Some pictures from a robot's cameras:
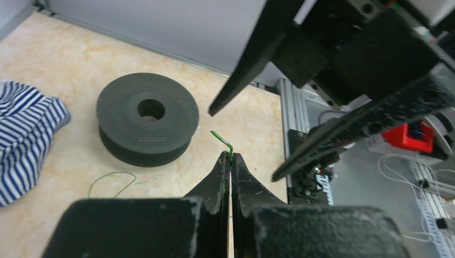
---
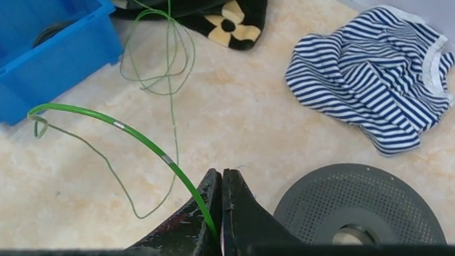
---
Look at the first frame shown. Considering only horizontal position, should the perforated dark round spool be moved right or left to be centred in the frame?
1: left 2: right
2
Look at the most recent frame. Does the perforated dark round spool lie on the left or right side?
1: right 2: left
1
